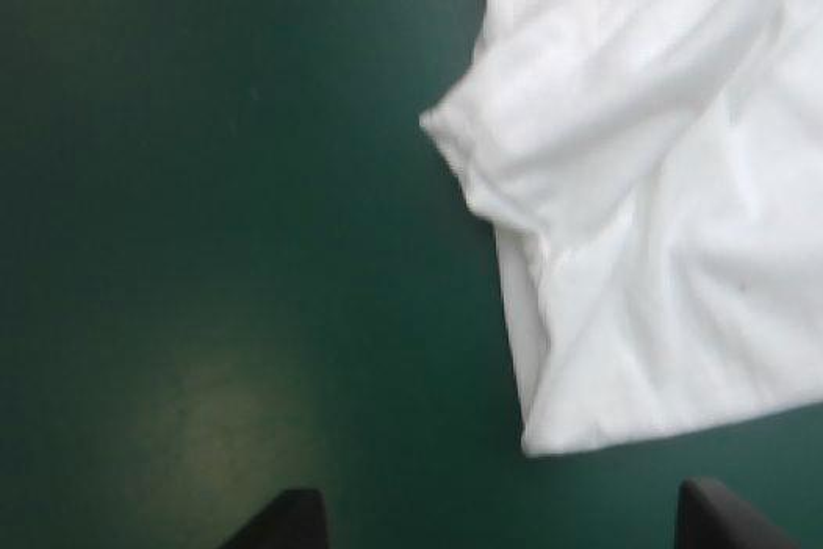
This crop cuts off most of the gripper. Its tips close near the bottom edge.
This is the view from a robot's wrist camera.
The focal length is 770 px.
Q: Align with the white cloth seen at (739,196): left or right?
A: right
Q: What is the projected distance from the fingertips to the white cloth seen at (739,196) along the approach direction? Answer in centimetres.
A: 14.2 cm
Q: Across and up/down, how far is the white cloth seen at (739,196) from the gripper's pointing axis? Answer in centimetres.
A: right: 7.6 cm / up: 2.7 cm
